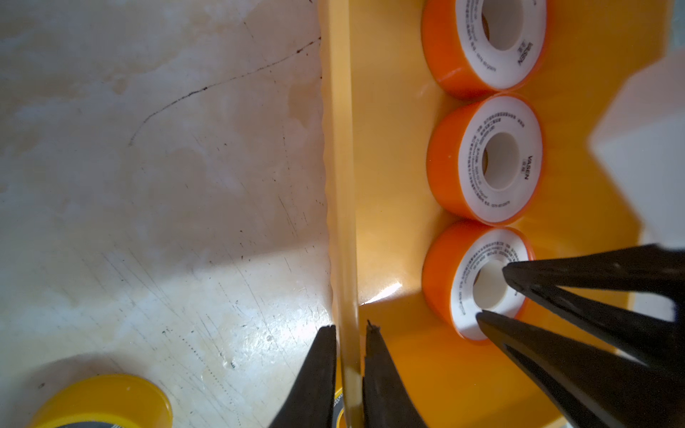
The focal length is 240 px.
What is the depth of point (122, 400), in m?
0.103
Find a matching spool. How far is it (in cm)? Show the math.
Position in the image: (465, 287)
Edges: (462, 336), (486, 225)
Apparent size = √((486 - 462)² + (336 - 225)²) = 114 px
Real size ≈ 6.9 cm
Distance = focal length · real size / apparent size = 240 · 6.9 / 114 = 14.5 cm
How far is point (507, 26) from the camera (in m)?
0.141
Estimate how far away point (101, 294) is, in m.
0.105
